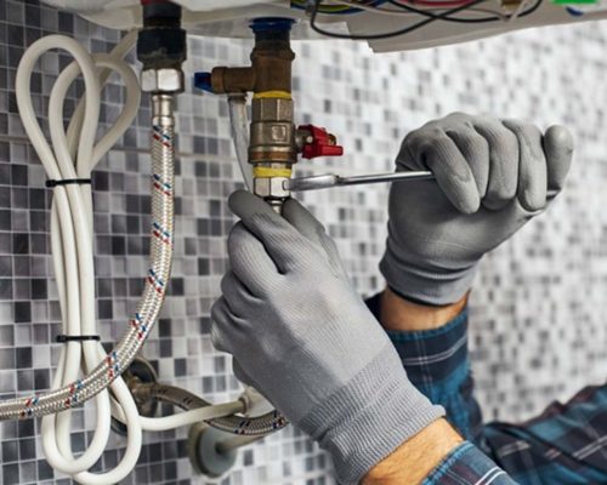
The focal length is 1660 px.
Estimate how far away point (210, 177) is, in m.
1.614
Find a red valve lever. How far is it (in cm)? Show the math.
Position in the image: (318, 143)
Opposite edges: (298, 130), (342, 154)
Apparent size = √((342 − 298)² + (154 − 130)²) = 50 px
True size ≈ 4.3 cm
Distance = focal length × true size / apparent size = 1660 × 4.3 / 50 = 142.8 cm
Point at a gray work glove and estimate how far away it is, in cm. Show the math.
Position in the image: (465, 198)
Opposite edges: (390, 285), (533, 125)
Apparent size = √((533 − 390)² + (285 − 125)²) = 215 px
True size ≈ 19.1 cm
Distance = focal length × true size / apparent size = 1660 × 19.1 / 215 = 147.5 cm
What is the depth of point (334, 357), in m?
1.337
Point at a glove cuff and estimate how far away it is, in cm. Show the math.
Position in the image: (426, 281)
Opposite edges: (381, 273), (469, 289)
Apparent size = √((469 − 381)² + (289 − 273)²) = 89 px
True size ≈ 8.3 cm
Distance = focal length × true size / apparent size = 1660 × 8.3 / 89 = 154.8 cm
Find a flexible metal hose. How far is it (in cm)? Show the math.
Position in the image: (216, 422)
Opposite edges: (131, 387), (283, 427)
Apparent size = √((283 − 131)² + (427 − 387)²) = 157 px
True size ≈ 13.8 cm
Distance = focal length × true size / apparent size = 1660 × 13.8 / 157 = 145.9 cm
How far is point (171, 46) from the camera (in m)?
1.352
